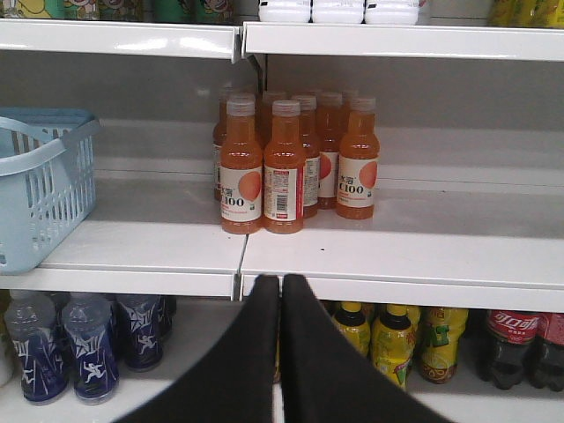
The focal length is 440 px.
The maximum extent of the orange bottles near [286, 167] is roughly 20.0 cm.
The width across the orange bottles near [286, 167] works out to 5.9 cm.
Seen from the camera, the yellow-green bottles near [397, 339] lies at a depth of 66.1 cm.
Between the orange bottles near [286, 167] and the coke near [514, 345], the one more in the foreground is the orange bottles.
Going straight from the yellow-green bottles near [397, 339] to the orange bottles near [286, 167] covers 30.8 cm.
